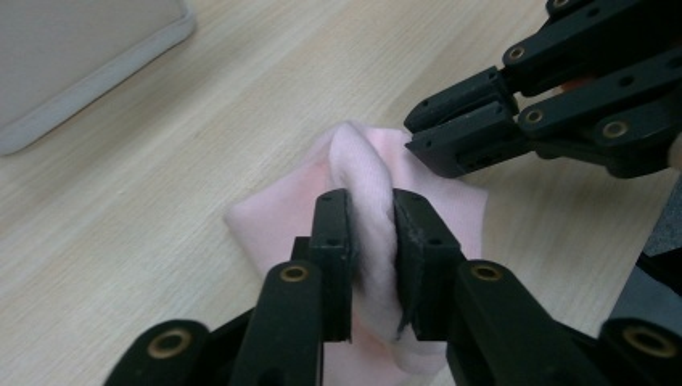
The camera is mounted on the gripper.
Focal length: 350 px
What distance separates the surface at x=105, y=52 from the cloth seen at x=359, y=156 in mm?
119 mm
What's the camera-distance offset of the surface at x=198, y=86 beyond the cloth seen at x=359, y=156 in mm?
61 mm
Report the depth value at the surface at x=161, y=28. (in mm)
154 mm
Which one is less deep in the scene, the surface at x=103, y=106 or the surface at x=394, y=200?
the surface at x=394, y=200
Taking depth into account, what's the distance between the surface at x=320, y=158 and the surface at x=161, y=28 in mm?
92 mm
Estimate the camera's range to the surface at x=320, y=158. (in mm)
152 mm
